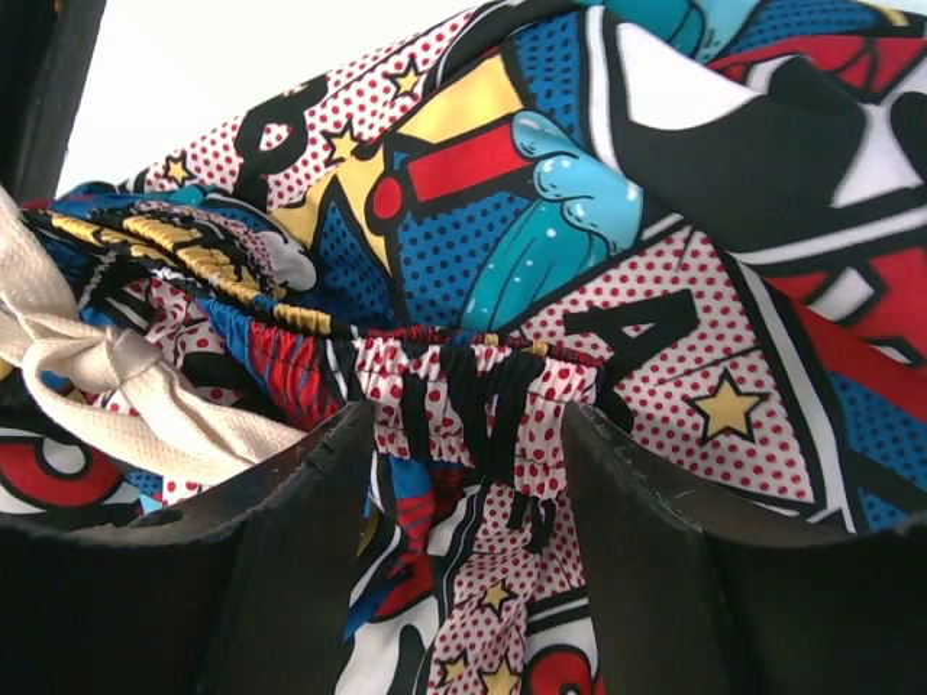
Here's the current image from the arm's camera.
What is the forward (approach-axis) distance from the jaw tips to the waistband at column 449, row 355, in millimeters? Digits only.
6

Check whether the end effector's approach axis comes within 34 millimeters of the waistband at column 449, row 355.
yes

